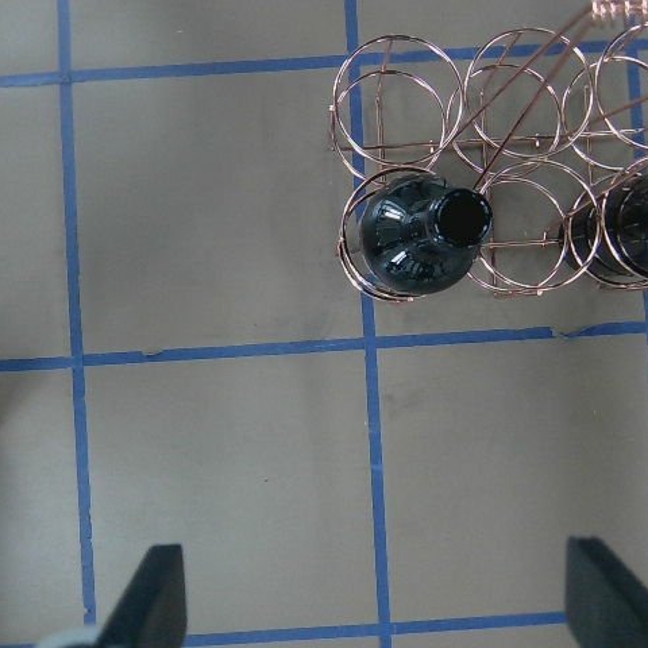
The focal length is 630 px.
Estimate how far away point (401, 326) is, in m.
0.53
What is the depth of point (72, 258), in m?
0.53
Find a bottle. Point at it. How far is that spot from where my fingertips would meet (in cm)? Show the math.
Where the fingertips would meet: at (370, 550), depth ≈ 16.0 cm
Bottle: at (419, 253), depth ≈ 34.1 cm
Forward = object depth - fingertip depth = 34.1 - 16.0 = 18.1 cm
Right of the fingertips ≈ 4.0 cm
Down from the fingertips ≈ -9.6 cm
Total distance = √(forward² + right² + down²) = √(18.1² + 4.0² + (-9.6)²) = 20.9 cm
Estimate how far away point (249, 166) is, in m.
0.53
